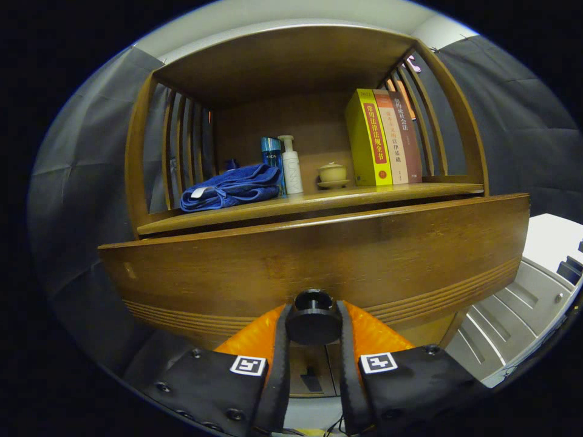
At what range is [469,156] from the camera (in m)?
0.20

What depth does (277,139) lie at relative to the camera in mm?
512

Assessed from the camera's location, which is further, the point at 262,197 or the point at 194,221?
the point at 262,197

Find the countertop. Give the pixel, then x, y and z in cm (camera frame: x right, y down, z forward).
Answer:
[310, 203], at (2.1, -2.0, 23.0)

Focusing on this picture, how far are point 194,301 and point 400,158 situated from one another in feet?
1.58

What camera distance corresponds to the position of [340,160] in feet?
1.85

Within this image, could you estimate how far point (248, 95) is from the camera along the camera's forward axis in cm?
50.8

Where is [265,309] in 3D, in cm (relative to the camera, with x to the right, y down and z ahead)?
(-2.6, 9.3, 16.1)

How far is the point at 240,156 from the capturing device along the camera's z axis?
596mm

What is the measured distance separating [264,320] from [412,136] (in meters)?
0.50

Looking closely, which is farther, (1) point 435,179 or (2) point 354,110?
(2) point 354,110

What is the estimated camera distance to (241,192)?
35.1cm

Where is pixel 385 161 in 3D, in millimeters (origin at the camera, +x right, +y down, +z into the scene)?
(207, -151, 393)

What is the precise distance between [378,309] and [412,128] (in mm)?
460

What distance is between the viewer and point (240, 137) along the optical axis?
58.6cm

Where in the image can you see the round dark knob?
(312, 318)

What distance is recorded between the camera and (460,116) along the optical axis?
190 mm

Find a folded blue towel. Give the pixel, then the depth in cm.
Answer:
(230, 188), 33.9 cm

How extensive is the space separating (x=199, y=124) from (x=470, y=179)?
25.99 inches

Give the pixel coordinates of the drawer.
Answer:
[315,264]

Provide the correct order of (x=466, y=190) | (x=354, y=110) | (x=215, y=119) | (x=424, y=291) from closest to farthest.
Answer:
(x=424, y=291)
(x=466, y=190)
(x=354, y=110)
(x=215, y=119)
